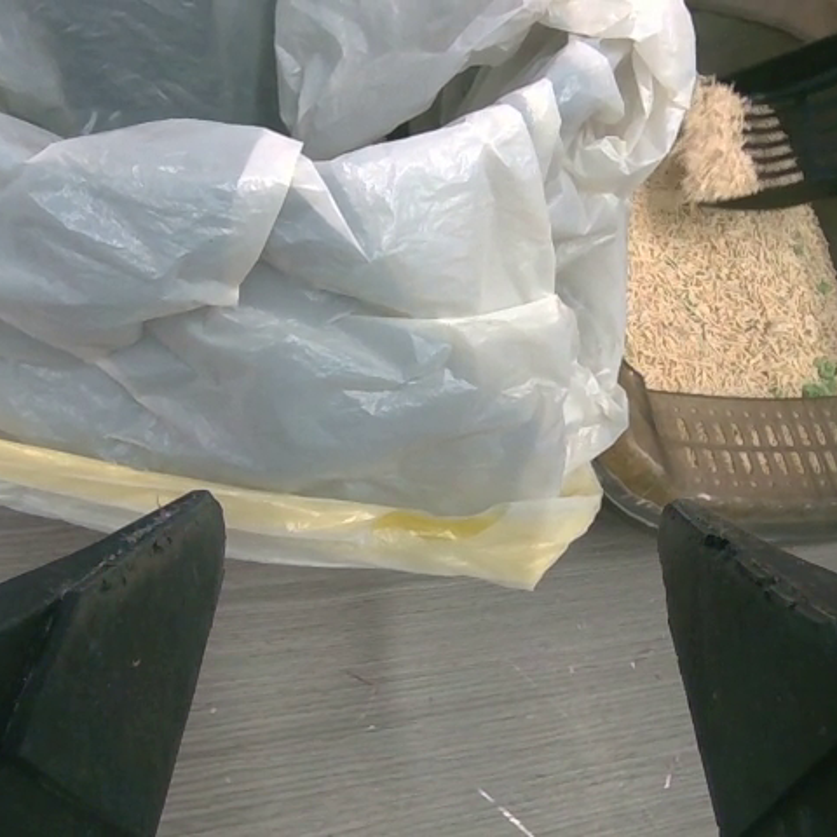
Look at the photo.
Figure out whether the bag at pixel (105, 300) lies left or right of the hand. left
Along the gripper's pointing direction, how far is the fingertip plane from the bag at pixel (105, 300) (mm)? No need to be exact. 24 millimetres
